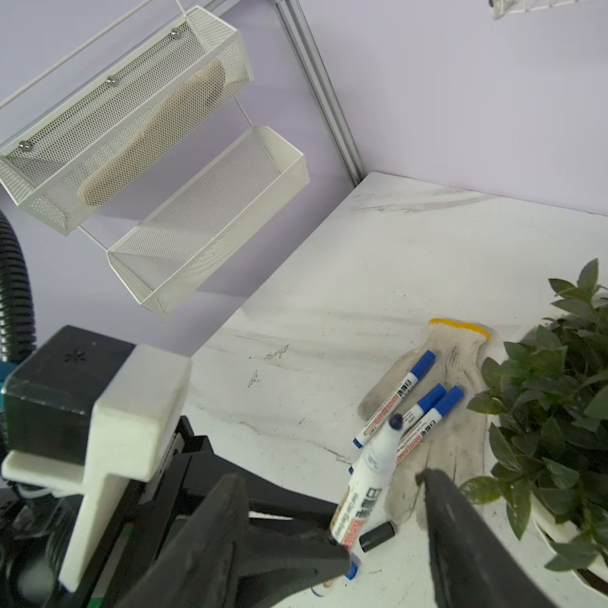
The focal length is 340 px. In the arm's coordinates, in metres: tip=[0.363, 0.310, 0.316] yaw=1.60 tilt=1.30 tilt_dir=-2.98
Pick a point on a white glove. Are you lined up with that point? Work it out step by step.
White glove: pixel (448, 450)
Going straight down, the gripper lands: below the picture
Gap right in the picture ~ 0.007 m
Gap up in the picture ~ 0.118 m
Picture right, in the arm's axes = (cos(yaw), sin(yaw)) = (cos(1.60), sin(1.60)) = (-0.029, 1.000)
Picture up, in the arm's axes = (-sin(yaw), cos(yaw)) = (-1.000, -0.029)
Move = gap right * picture right + gap up * picture up = 0.007 * (-0.029, 1.000) + 0.118 * (-1.000, -0.029) = (-0.118, 0.004) m
New position = tip + move = (0.363, 0.310) + (-0.118, 0.004) = (0.245, 0.314) m
Length of the move = sqrt((-0.118)**2 + 0.004**2) = 0.118 m
Lined up (within 0.02 m)? 0.118 >= 0.02, so no
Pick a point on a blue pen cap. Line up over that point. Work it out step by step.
Blue pen cap: pixel (438, 391)
Going straight down, the gripper lands: below the picture
Gap right in the picture ~ 0.013 m
Gap up in the picture ~ 0.174 m
Picture right, in the arm's axes = (cos(yaw), sin(yaw)) = (cos(1.60), sin(1.60)) = (-0.029, 1.000)
Picture up, in the arm's axes = (-sin(yaw), cos(yaw)) = (-1.000, -0.029)
Move = gap right * picture right + gap up * picture up = 0.013 * (-0.029, 1.000) + 0.174 * (-1.000, -0.029) = (-0.174, 0.008) m
New position = tip + move = (0.363, 0.310) + (-0.174, 0.008) = (0.189, 0.318) m
Length of the move = sqrt((-0.174)**2 + 0.008**2) = 0.174 m
Lined up already (within 0.02 m)? 0.174 >= 0.02, so no
